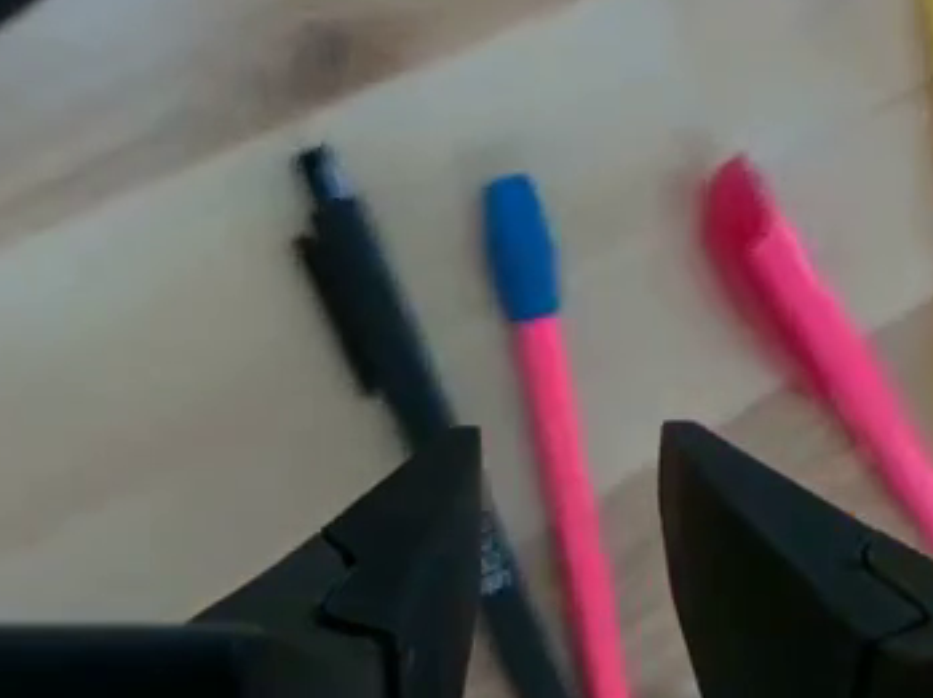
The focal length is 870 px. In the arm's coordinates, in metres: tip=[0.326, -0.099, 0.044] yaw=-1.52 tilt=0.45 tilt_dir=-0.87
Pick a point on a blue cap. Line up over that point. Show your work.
Blue cap: at (522, 252)
Where the gripper would land: (450, 400)
Error right in the image ~ 0.011 m
Error up in the image ~ 0.026 m
Image right, in the arm's axes = (cos(yaw), sin(yaw)) = (cos(-1.52), sin(-1.52)) = (0.051, -0.999)
Image up, in the arm's axes = (-sin(yaw), cos(yaw)) = (0.999, 0.051)
Move = error right * image right + error up * image up = 0.011 * (0.051, -0.999) + 0.026 * (0.999, 0.051) = (0.027, -0.010) m
Goal = tip + move = (0.326, -0.099) + (0.027, -0.010) = (0.353, -0.109) m
Length of the move = sqrt(0.027**2 + (-0.010)**2) = 0.029 m
Lined up already (within 0.02 m)? 0.029 >= 0.02, so no
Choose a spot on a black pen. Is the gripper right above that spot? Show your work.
Black pen: at (372, 327)
Where the gripper would land: (450, 400)
Error right in the image ~ -0.014 m
Error up in the image ~ 0.014 m
Image right, in the arm's axes = (cos(yaw), sin(yaw)) = (cos(-1.52), sin(-1.52)) = (0.051, -0.999)
Image up, in the arm's axes = (-sin(yaw), cos(yaw)) = (0.999, 0.051)
Move = error right * image right + error up * image up = -0.014 * (0.051, -0.999) + 0.014 * (0.999, 0.051) = (0.013, 0.015) m
Goal = tip + move = (0.326, -0.099) + (0.013, 0.015) = (0.339, -0.084) m
Length of the move = sqrt(0.013**2 + 0.015**2) = 0.01985 m
Lined up (within 0.02 m)? 0.01985 < 0.02, so yes
